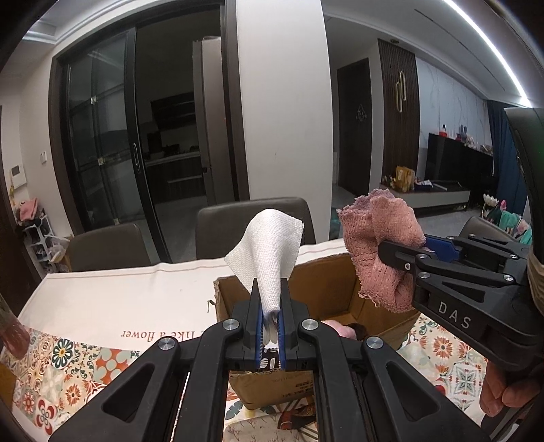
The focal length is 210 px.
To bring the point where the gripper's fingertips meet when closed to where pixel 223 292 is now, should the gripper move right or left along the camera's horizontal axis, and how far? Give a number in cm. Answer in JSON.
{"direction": "left", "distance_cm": 6.3}

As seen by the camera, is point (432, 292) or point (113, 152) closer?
point (432, 292)

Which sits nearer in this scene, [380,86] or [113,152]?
[113,152]

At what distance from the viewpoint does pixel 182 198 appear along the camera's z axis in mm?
3129

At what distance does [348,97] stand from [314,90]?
212.8cm

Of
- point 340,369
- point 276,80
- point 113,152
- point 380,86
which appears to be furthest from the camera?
point 380,86

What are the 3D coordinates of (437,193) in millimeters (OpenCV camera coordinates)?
(2178, -489, 2039)

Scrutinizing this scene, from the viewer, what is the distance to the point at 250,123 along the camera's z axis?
3.743ft

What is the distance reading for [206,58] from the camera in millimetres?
1036

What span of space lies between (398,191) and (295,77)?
1689 mm

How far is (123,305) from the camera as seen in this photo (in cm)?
40.3

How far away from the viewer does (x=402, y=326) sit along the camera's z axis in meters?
0.179

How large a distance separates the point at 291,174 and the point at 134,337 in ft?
4.087

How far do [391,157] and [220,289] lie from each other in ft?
8.712

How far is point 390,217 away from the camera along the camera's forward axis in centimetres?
13.8

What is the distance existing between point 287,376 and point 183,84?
3575mm

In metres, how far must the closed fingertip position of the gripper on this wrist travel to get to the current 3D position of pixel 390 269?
0.089

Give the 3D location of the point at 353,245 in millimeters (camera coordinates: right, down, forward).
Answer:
(70, 12, 165)

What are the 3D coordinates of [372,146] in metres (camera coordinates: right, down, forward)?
(1.348, -1.121, 2.353)

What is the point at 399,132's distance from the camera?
6.608ft

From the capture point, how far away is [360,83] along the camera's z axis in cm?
216.6

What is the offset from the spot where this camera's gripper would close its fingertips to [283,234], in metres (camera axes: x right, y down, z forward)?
(0.009, -0.033, 0.013)

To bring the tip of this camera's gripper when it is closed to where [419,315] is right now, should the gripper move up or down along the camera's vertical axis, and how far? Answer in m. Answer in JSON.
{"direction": "down", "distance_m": 0.063}

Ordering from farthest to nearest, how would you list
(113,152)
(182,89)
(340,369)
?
1. (182,89)
2. (113,152)
3. (340,369)

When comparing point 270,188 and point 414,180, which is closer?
point 270,188

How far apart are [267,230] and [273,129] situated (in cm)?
121.3

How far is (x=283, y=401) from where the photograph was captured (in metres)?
0.215
